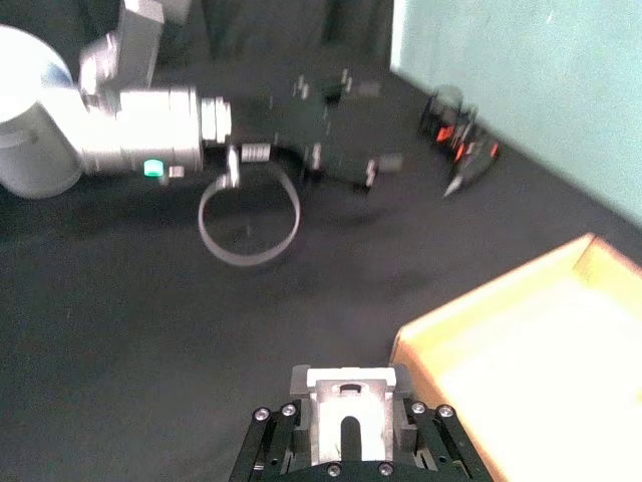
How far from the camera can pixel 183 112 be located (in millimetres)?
265

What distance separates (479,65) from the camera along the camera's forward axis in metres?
0.833

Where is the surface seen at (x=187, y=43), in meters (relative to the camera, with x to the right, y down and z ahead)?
(-0.242, -0.360, 0.712)

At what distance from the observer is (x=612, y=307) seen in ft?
1.075

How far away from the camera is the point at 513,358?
0.292 meters

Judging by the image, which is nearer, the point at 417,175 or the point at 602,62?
the point at 417,175

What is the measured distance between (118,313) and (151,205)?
130mm

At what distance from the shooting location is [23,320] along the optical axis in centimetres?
30.1

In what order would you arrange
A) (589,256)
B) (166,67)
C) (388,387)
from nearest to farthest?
1. (388,387)
2. (589,256)
3. (166,67)

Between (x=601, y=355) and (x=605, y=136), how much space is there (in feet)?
1.704

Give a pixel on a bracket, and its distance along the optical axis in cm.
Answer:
(347,404), 15.1 cm

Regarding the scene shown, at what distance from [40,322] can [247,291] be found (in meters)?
0.158

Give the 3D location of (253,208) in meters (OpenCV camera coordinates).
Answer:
(-0.067, -0.034, 0.399)

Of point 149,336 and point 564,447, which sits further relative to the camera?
point 149,336

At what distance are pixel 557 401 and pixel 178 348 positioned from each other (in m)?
0.271

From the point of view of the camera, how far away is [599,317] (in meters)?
0.321

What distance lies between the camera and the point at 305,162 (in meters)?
0.286

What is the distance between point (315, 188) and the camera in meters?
0.427
